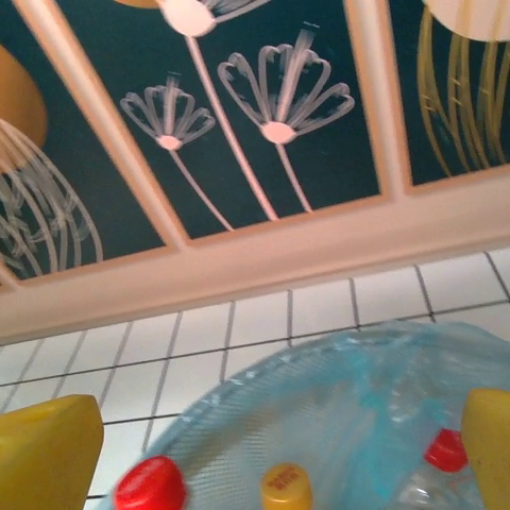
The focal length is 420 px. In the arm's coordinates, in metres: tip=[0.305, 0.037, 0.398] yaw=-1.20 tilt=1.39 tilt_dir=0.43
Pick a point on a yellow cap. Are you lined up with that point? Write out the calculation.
Yellow cap: pixel (285, 489)
Going straight down, the gripper lands: below the image
Gap right in the image ≈ -0.047 m
Gap up in the image ≈ 0.059 m
Image right, in the arm's axes = (cos(yaw), sin(yaw)) = (cos(-1.20), sin(-1.20)) = (0.362, -0.932)
Image up, in the arm's axes = (-sin(yaw), cos(yaw)) = (0.932, 0.362)
Move = gap right · image right + gap up · image up = -0.047 · (0.362, -0.932) + 0.059 · (0.932, 0.362) = (0.038, 0.065) m
New position = tip + move = (0.305, 0.037) + (0.038, 0.065) = (0.343, 0.102) m
Length of the move = √(0.038² + 0.065²) = 0.075 m
Lined up (within 0.02 m)? 0.075 ≥ 0.02, so no
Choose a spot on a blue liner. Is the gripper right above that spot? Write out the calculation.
Blue liner: pixel (377, 383)
Going straight down, the gripper lands: below the image
Gap right in the image ≈ 0.020 m
Gap up in the image ≈ 0.085 m
Image right, in the arm's axes = (cos(yaw), sin(yaw)) = (cos(-1.20), sin(-1.20)) = (0.362, -0.932)
Image up, in the arm's axes = (-sin(yaw), cos(yaw)) = (0.932, 0.362)
Move = gap right · image right + gap up · image up = 0.020 · (0.362, -0.932) + 0.085 · (0.932, 0.362) = (0.086, 0.012) m
New position = tip + move = (0.305, 0.037) + (0.086, 0.012) = (0.391, 0.049) m
Length of the move = √(0.086² + 0.012²) = 0.087 m
Lined up (within 0.02 m)? 0.087 ≥ 0.02, so no
